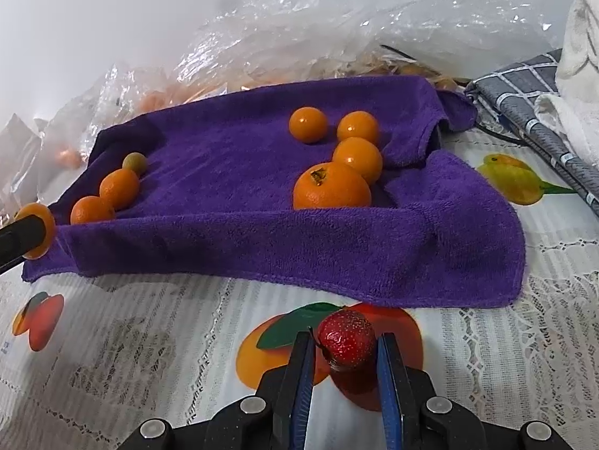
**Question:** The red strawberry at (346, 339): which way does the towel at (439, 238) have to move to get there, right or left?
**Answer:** left

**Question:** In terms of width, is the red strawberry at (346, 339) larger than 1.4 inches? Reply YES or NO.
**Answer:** NO

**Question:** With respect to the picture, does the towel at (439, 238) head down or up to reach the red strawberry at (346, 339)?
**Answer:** down

